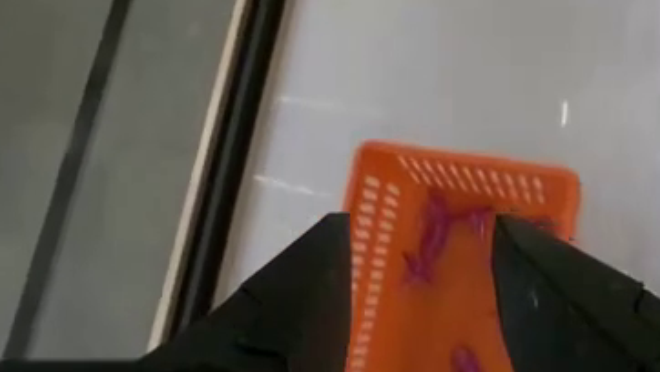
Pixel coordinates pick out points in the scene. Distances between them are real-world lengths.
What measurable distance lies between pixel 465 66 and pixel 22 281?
1.660 m

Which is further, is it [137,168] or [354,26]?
[137,168]

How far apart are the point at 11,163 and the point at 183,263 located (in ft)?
5.346

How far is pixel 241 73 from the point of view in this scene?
15.97 inches

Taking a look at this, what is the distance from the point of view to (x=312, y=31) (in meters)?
0.400

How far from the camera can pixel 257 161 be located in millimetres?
404

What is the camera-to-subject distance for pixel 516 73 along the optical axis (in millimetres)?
336

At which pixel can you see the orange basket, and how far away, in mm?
(447, 296), 332 mm

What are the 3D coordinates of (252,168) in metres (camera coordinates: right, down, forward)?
(-0.052, -0.012, 0.405)

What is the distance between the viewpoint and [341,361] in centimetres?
9.5

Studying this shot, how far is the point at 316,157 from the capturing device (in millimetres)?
385

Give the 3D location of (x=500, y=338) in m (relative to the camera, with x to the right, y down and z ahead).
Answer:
(0.091, 0.081, 0.317)

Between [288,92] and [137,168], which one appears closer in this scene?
[288,92]

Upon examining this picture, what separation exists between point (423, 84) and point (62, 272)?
4.961 ft

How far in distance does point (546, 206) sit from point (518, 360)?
0.759 feet

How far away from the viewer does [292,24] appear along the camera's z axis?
0.408 meters

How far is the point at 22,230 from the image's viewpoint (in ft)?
5.659

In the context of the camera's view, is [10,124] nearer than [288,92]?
No
